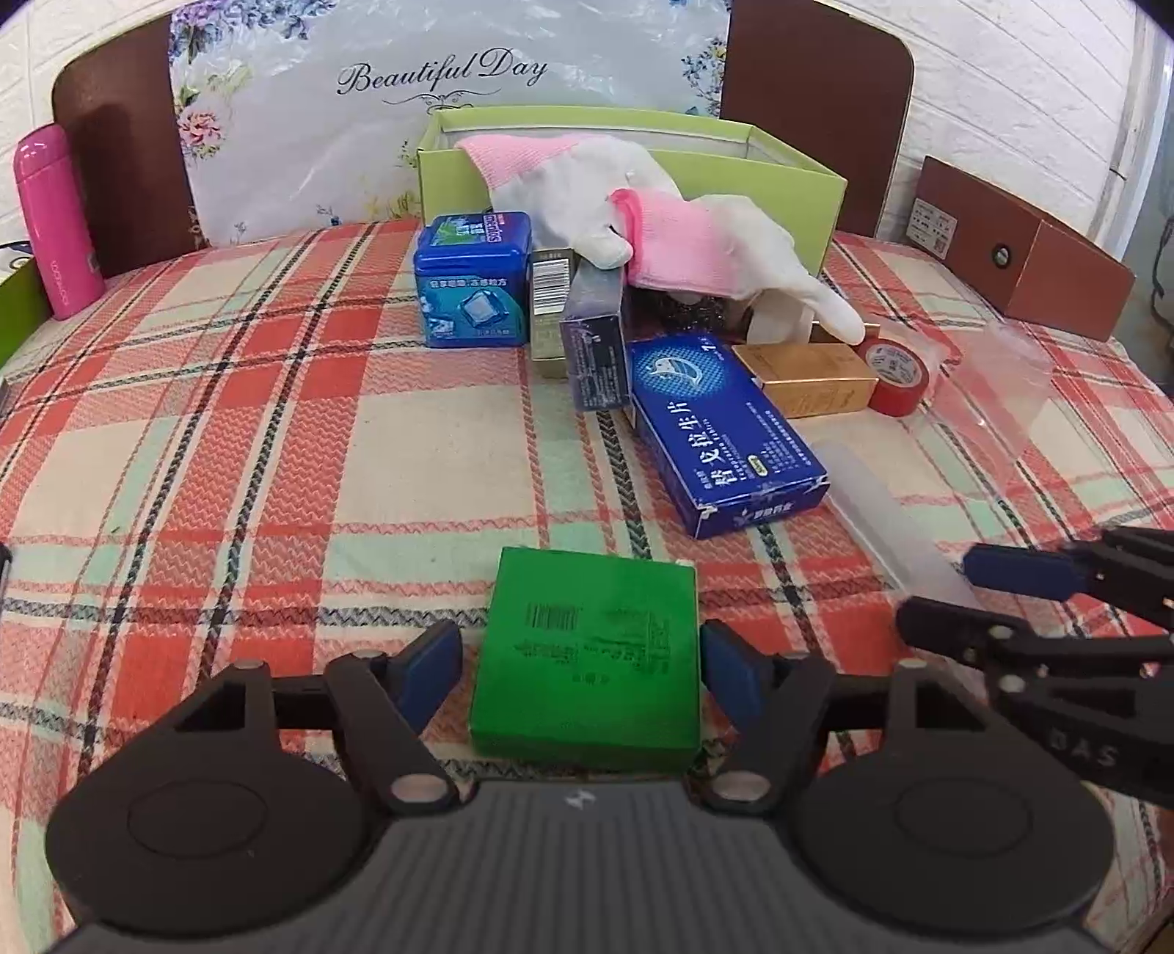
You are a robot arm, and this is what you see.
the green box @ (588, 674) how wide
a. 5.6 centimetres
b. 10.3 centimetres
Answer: a. 5.6 centimetres
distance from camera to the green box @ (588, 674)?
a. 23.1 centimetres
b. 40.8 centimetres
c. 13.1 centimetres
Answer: c. 13.1 centimetres
